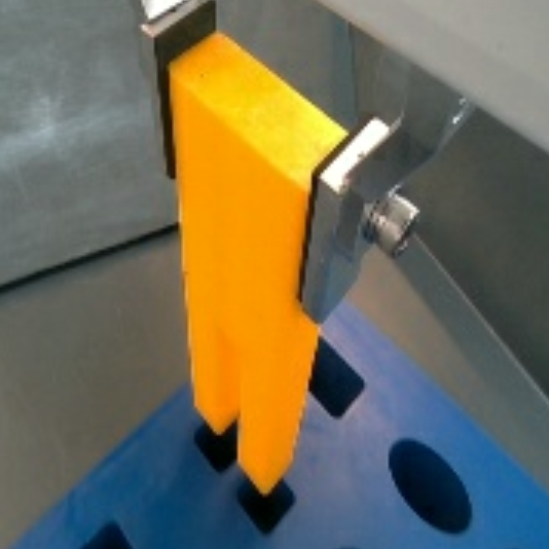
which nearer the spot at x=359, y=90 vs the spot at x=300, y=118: spot at x=300, y=118
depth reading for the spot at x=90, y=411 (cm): 30
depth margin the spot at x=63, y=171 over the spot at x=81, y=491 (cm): 14
